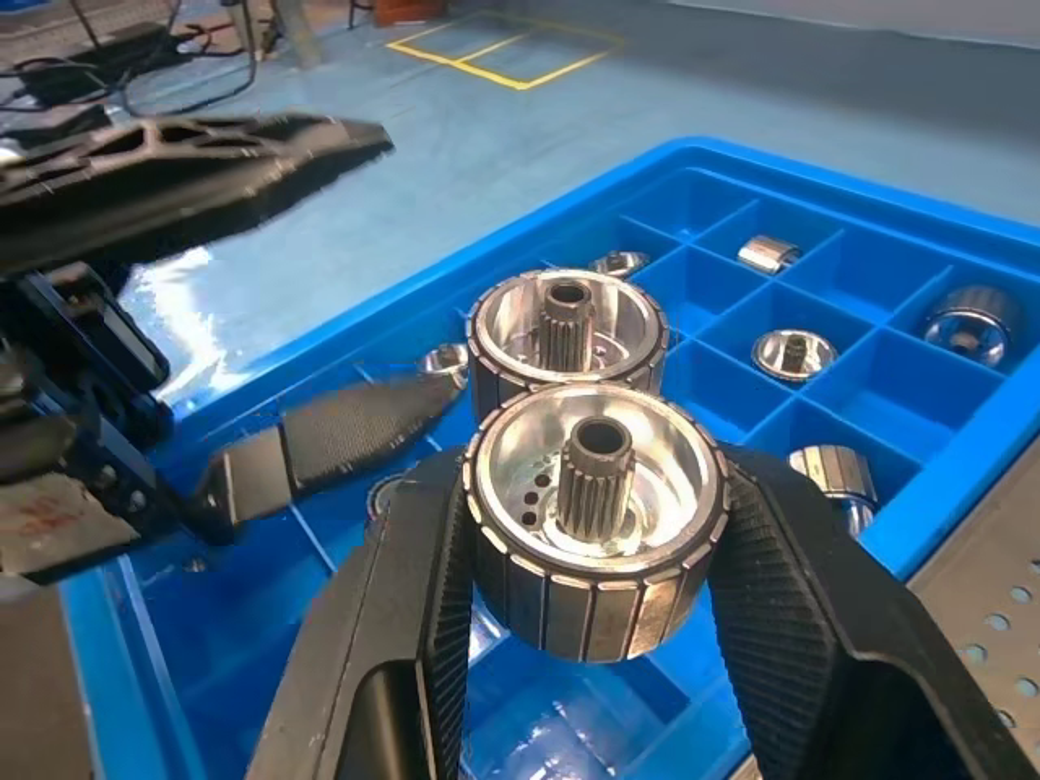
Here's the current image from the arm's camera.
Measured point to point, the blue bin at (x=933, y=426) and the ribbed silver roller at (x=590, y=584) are 0.24 m apart.
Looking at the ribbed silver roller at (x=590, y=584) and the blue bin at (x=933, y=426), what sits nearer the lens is the ribbed silver roller.
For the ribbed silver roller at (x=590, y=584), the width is 0.03 m.
